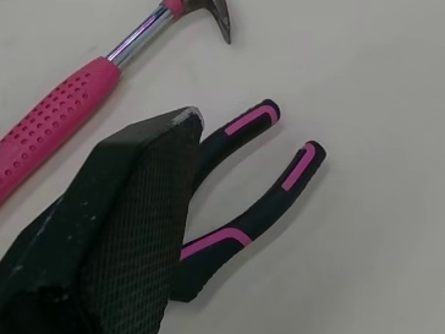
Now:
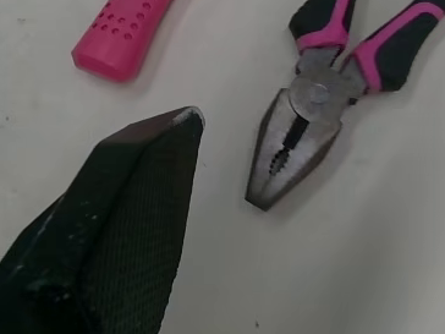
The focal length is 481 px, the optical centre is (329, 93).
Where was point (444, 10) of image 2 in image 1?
[252, 236]
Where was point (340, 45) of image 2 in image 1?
hidden
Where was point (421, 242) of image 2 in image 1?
out of view
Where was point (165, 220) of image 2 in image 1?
on the gripper
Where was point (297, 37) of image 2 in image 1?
hidden
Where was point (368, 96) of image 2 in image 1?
hidden
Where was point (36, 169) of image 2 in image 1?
out of view
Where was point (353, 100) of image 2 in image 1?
hidden
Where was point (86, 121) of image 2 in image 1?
out of view
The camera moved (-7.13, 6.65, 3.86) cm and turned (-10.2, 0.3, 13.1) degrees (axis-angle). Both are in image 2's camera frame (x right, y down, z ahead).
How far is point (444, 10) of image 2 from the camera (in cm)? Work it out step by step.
Same point in image 1: (252, 236)
Lens distortion: small
Corrected for the turn = (252, 236) rotated by (10.2, -0.3, -13.1) degrees = (276, 161)
Disparity in x = 276 - 444 = -168 px
Pixels from centre = 276 - 329 = -53 px
Depth = (focal length * move right - pixels from centre * move ahead) / disparity = (481 * (-7.13) - (-53) * 3.86) / (-168) = (-3429.53 - (-204.58)) / (-168) = -3224.95 / (-168) = 19.2 cm
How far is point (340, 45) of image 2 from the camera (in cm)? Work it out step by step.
Same point in image 1: hidden, so can't triangulate
Estimated depth ~ 18.1 cm
